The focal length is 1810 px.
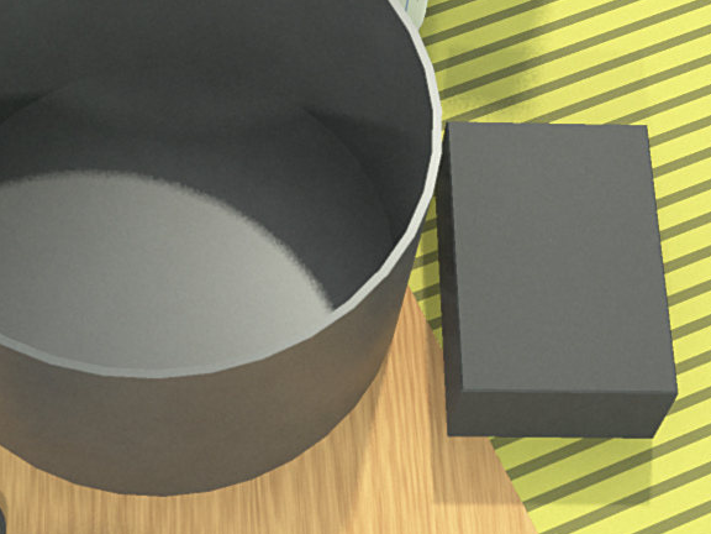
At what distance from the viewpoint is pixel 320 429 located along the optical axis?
2.241ft

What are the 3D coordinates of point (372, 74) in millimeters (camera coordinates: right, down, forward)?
(6, -74, 697)

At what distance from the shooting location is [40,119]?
749 mm

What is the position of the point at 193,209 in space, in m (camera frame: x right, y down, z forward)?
(-0.066, -0.023, 0.734)

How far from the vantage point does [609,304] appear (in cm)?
68.2

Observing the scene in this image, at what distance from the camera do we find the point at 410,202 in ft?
2.254

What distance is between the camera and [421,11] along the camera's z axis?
77.0cm

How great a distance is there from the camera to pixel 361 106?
721 millimetres

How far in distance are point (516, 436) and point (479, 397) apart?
4.2cm

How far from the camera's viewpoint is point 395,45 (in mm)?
664

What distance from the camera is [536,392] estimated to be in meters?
0.664

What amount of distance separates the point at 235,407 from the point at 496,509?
12.8cm

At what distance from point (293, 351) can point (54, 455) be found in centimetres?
11.9

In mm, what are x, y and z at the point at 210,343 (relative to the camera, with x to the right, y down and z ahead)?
(-57, 30, 707)

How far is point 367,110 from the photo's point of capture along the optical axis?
0.717m

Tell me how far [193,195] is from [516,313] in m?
0.147
